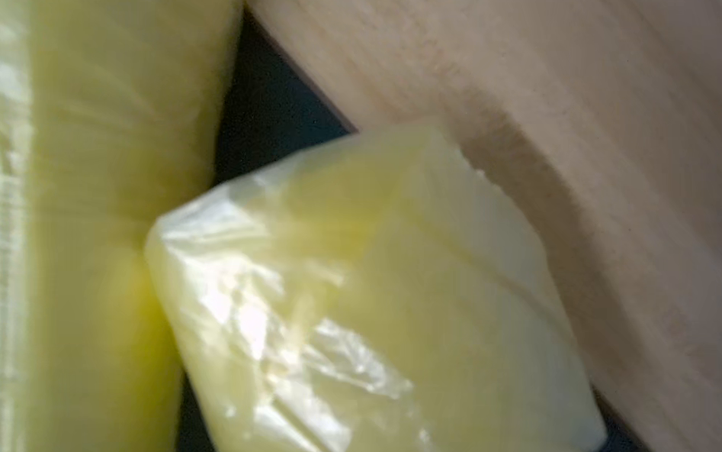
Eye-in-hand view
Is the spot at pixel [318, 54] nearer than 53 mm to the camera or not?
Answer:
No.
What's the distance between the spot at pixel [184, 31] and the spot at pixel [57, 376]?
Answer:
56 mm.
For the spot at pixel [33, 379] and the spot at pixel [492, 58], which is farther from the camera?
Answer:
The spot at pixel [492, 58].
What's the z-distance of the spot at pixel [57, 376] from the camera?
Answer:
76 mm.
